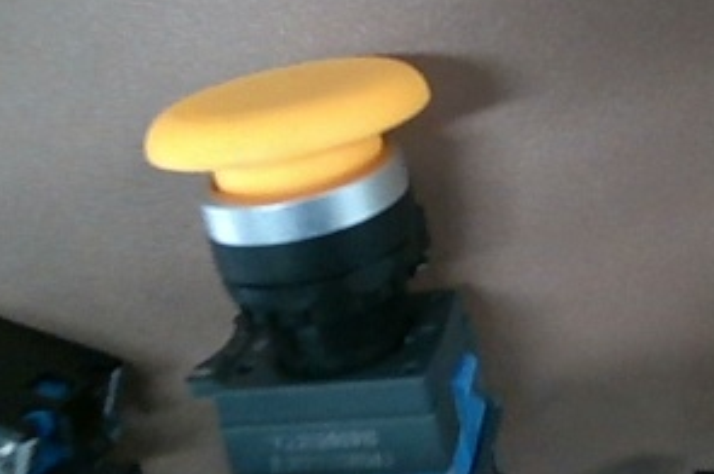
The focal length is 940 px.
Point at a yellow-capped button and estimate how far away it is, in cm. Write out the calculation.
Pixel: (284, 134)
Opposite edges: (156, 166), (428, 98)
Apparent size = √((428 - 156)² + (166 - 98)²) = 280 px
Actual size ≈ 3.5 cm
Distance from the camera = focal length · actual size / apparent size = 940 · 3.5 / 280 = 11.8 cm
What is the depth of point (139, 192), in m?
0.157
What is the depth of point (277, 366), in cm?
13.2
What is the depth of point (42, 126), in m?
0.156
